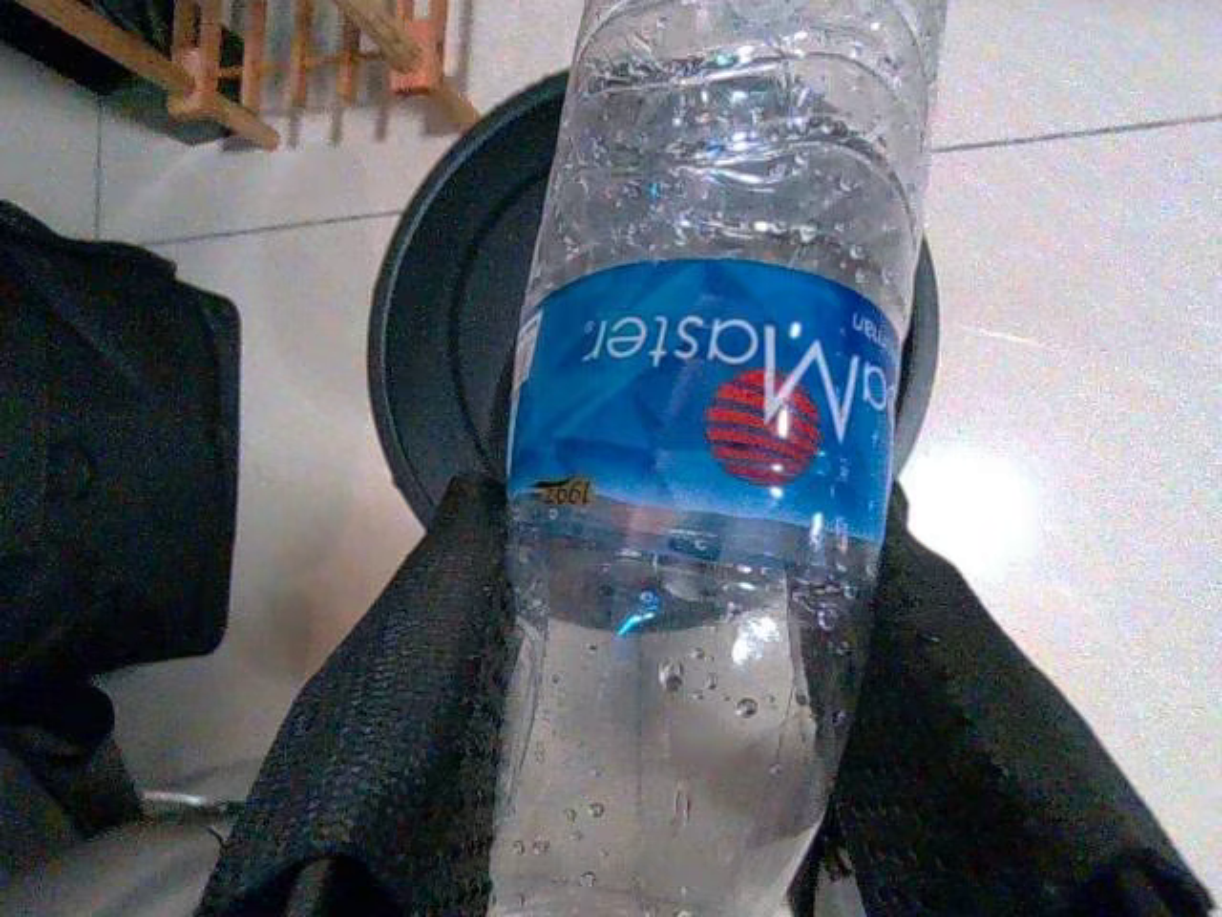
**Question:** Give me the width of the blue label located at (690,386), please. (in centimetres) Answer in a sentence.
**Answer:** The blue label located at (690,386) measures 2.5 cm across.

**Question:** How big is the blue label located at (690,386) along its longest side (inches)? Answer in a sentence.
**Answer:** The actual length of the blue label located at (690,386) is close to 1.6 in.

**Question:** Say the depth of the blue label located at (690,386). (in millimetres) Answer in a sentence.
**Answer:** The camera sees the blue label located at (690,386) at a depth of 74 mm.

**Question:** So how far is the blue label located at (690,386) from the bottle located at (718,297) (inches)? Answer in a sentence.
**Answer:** distance from the blue label located at (690,386) to the bottle located at (718,297) is roughly 0.4 in

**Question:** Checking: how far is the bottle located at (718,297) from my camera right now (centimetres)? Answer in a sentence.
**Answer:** The distance from the camera to the bottle located at (718,297) is 7.6 cm.

